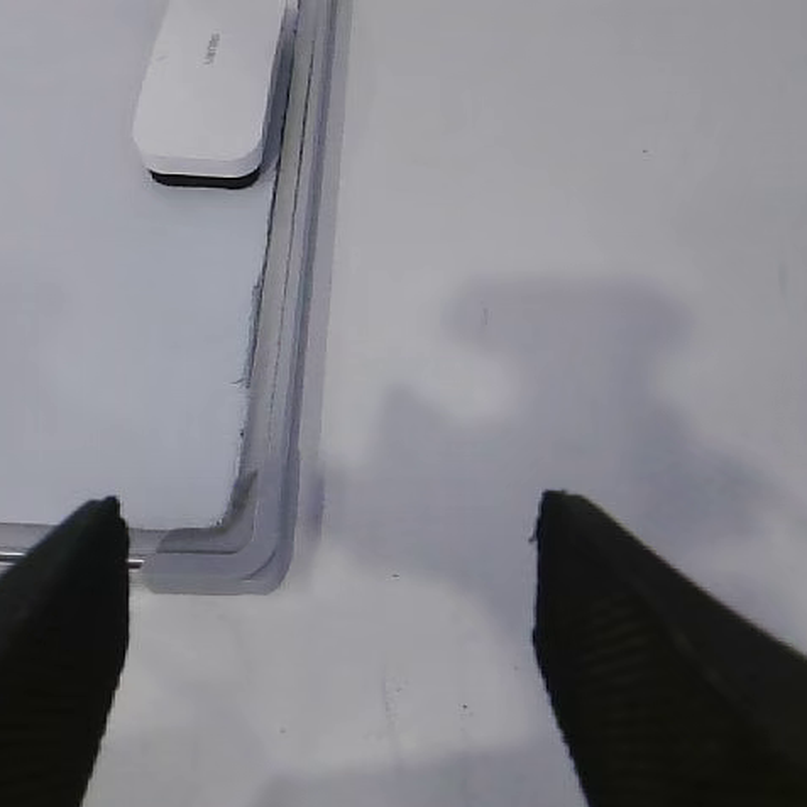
Side of the white eraser at (208, 83) with respect to the end effector: left or right?
left
fingertips to the white eraser at (208, 83), forward component along the approach axis only?
12.9 inches
